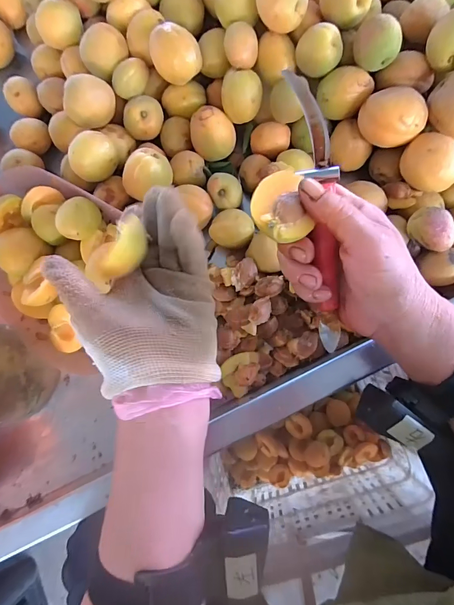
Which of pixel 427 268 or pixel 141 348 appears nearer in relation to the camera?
pixel 141 348

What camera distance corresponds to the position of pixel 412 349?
0.744 feet

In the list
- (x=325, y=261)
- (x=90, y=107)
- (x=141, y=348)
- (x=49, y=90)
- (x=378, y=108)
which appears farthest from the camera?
(x=49, y=90)

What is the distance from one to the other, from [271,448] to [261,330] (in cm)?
40.4

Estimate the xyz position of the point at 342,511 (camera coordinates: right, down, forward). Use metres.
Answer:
(0.179, 0.324, 0.522)

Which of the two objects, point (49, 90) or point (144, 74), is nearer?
point (144, 74)

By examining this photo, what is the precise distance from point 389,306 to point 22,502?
0.409 meters

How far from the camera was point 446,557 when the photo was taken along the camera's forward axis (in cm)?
35.1

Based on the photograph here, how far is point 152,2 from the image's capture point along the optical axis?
1.181ft

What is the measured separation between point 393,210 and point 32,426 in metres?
0.443

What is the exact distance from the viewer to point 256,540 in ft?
0.706

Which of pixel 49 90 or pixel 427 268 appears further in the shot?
pixel 49 90

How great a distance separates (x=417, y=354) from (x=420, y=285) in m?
0.047

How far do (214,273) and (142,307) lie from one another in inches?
4.78

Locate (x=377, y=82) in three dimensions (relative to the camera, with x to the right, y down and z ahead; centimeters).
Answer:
(14.3, -21.0, 32.0)

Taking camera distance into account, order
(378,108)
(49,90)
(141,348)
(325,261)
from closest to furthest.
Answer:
(141,348) < (325,261) < (378,108) < (49,90)

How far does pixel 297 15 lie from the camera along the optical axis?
30.6cm

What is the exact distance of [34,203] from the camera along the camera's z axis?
0.351m

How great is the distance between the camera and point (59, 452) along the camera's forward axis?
0.364 meters

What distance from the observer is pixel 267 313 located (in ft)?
1.104

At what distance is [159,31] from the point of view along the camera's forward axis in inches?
12.44

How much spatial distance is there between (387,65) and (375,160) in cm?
8.1

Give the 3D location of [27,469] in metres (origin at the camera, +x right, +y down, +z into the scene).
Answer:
(-0.217, 0.181, 0.366)
